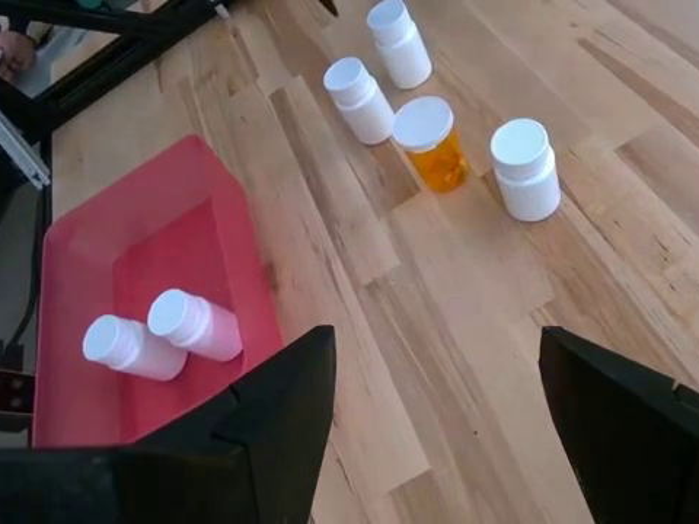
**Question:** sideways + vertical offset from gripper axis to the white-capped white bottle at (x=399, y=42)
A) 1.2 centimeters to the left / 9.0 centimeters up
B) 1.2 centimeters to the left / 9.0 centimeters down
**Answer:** A) 1.2 centimeters to the left / 9.0 centimeters up

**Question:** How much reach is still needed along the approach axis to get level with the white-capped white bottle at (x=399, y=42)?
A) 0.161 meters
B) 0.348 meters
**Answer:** B) 0.348 meters

